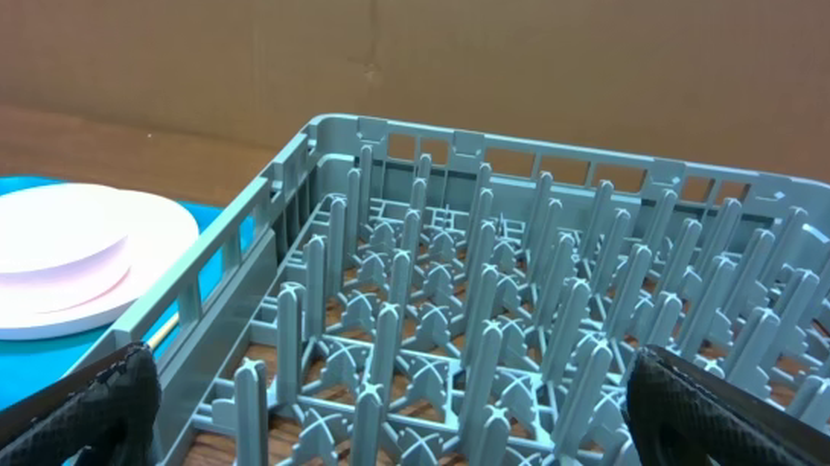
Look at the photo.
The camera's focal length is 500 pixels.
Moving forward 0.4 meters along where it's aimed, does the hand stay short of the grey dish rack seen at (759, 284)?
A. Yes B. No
B

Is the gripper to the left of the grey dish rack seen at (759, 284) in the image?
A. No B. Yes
B

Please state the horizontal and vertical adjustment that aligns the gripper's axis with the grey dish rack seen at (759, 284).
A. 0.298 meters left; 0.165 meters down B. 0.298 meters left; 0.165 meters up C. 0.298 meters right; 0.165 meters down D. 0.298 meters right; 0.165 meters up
C

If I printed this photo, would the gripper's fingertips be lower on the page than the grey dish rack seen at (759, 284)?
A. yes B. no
A

